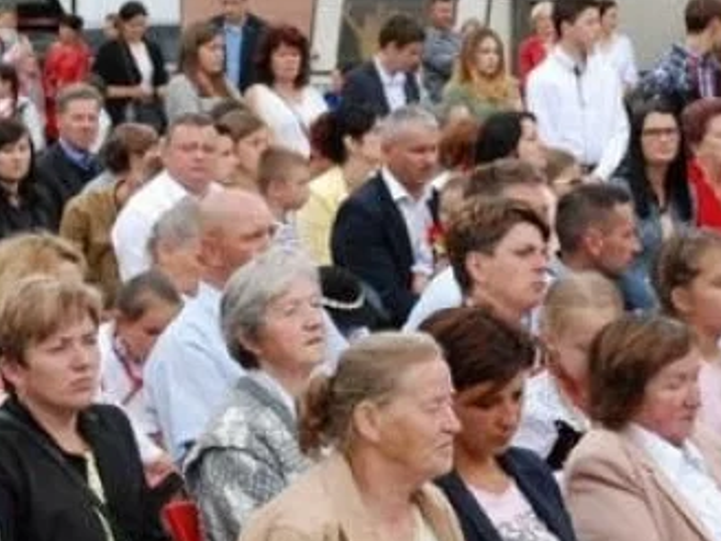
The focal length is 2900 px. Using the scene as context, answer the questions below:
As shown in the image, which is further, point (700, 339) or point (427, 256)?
point (427, 256)

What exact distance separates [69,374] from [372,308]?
314 cm

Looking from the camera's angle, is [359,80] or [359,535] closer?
[359,535]

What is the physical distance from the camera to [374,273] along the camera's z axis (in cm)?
1031

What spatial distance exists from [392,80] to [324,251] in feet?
16.6

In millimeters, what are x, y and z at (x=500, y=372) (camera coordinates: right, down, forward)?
(296, 217, 6159)

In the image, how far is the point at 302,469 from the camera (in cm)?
646

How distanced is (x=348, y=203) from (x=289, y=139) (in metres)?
3.73

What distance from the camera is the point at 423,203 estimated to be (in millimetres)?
10702

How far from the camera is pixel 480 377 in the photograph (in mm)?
6143

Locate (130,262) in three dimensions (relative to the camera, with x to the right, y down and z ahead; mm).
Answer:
(-802, -27, 10123)

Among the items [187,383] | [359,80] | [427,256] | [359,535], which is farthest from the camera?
[359,80]

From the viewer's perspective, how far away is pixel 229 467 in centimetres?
643

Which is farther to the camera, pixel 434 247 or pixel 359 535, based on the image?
pixel 434 247

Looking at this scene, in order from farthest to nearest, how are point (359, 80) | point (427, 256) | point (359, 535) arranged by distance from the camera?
point (359, 80) → point (427, 256) → point (359, 535)

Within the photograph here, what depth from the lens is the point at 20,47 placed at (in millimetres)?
22340

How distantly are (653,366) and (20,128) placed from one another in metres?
5.30

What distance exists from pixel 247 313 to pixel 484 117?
5.27m

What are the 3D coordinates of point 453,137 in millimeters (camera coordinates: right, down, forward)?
(379, -539, 11748)

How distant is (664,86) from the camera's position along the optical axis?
48.2ft

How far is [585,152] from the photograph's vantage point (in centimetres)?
1502

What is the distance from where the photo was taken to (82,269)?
803 cm

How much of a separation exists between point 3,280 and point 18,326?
1298 mm
